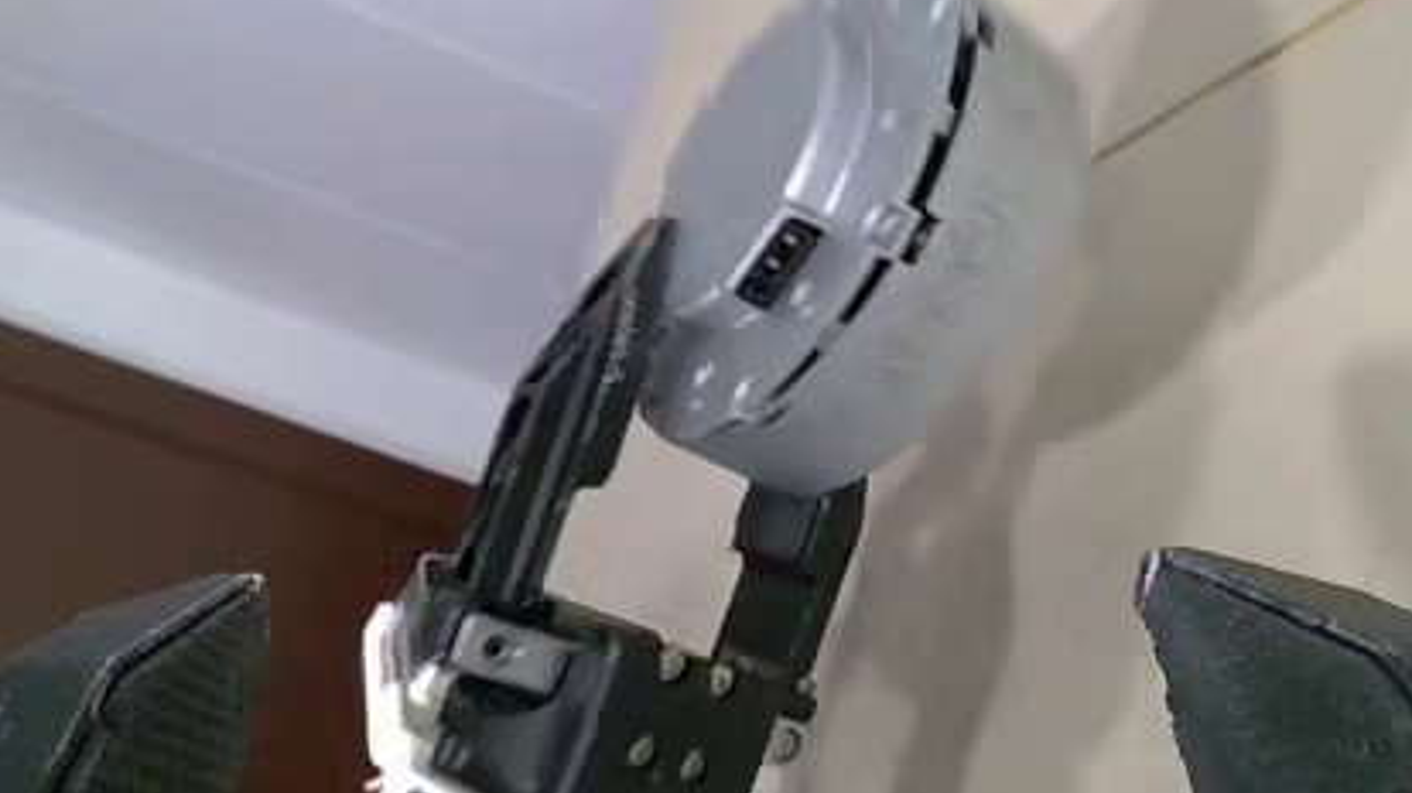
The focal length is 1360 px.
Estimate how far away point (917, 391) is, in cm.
19.7
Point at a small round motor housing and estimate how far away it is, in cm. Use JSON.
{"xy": [876, 186], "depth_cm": 18.0}
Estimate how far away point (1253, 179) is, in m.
0.23
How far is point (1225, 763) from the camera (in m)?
0.09
